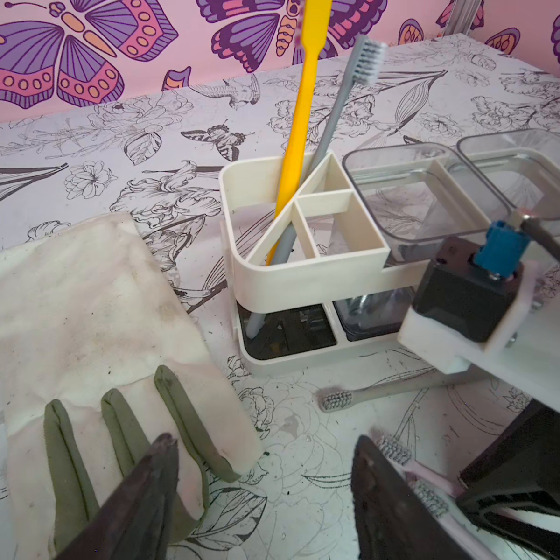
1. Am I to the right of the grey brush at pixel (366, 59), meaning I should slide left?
No
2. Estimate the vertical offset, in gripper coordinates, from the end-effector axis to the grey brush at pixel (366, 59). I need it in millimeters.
The gripper should go 108 millimeters up.
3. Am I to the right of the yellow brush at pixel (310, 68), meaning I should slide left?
No
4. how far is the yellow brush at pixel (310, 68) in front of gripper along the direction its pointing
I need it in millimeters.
Something like 120 millimeters.
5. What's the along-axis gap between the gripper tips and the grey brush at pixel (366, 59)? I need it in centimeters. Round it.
About 13 centimeters.
